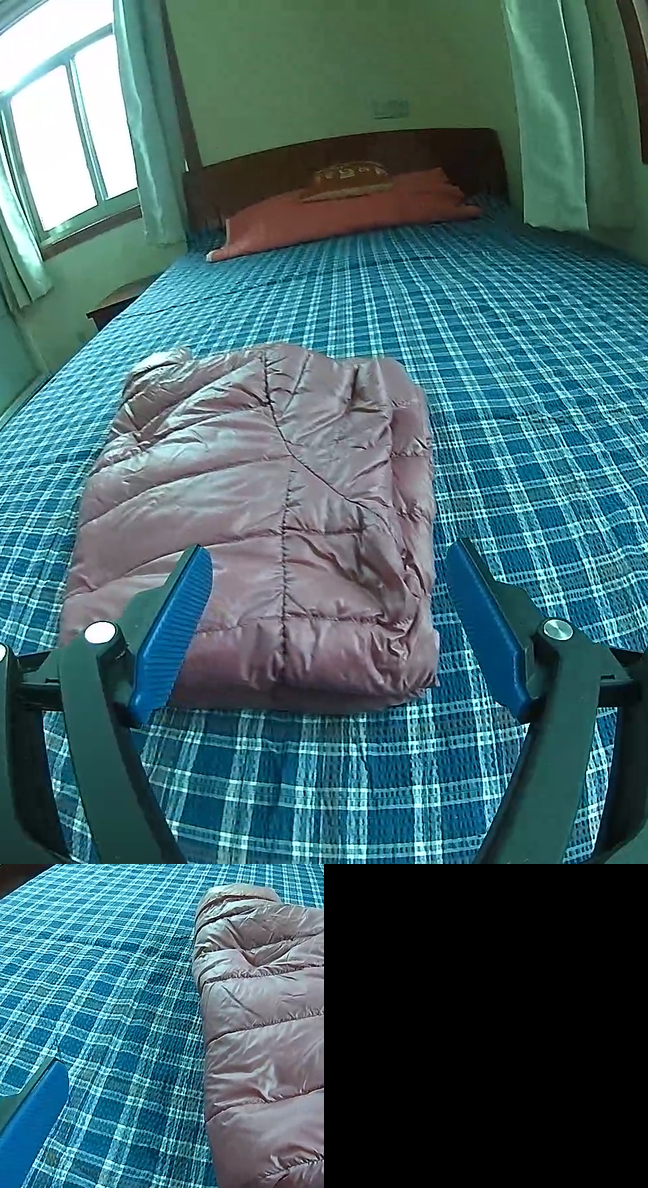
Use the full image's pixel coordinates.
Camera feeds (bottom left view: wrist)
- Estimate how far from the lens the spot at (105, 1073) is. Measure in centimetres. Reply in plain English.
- The range from the camera to the spot at (105, 1073) is 32 centimetres.
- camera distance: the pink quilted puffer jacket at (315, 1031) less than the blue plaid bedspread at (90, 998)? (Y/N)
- Y
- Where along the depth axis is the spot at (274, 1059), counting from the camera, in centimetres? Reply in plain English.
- Looking through the camera, the spot at (274, 1059) is about 24 centimetres away.
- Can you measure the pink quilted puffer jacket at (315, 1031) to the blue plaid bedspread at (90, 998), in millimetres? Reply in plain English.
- A string stretched from the pink quilted puffer jacket at (315, 1031) to the blue plaid bedspread at (90, 998) would measure 246 millimetres.
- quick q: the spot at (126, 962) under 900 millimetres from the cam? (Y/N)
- Y
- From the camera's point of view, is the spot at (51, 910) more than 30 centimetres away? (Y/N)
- Y
